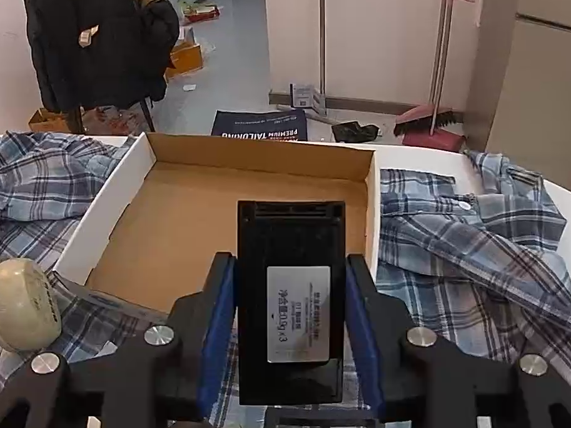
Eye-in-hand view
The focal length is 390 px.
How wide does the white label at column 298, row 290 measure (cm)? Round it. Looks like 2 centimeters.
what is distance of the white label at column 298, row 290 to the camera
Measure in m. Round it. Approximately 0.11 meters.
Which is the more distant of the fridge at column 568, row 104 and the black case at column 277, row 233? I think the fridge.
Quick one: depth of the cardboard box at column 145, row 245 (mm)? I'd say 329 millimeters.
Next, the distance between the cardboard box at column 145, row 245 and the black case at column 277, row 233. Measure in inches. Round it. It's about 10 inches.
